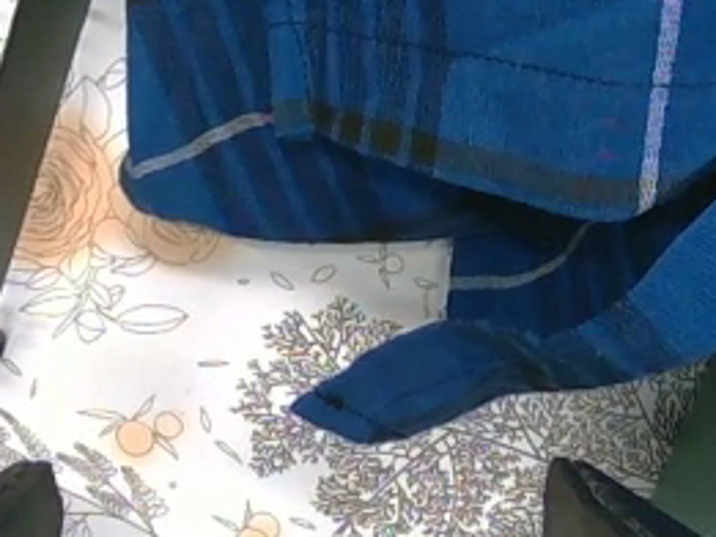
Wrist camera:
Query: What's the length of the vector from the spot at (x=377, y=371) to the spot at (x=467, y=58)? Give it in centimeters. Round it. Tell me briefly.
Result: The spot at (x=467, y=58) lies at a distance from the spot at (x=377, y=371) of about 6 cm.
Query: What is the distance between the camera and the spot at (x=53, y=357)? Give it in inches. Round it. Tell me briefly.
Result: The distance between the lens and the spot at (x=53, y=357) is 12 in.
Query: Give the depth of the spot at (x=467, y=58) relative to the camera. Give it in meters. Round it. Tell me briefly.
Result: The spot at (x=467, y=58) appears at a camera distance of 0.21 m.
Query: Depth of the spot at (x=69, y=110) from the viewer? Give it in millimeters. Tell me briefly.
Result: From the lens, the spot at (x=69, y=110) is about 310 mm away.
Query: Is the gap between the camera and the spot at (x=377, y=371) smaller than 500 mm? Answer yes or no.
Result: Yes.
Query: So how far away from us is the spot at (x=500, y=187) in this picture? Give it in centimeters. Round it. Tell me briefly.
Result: From the lens, the spot at (x=500, y=187) is about 21 cm away.
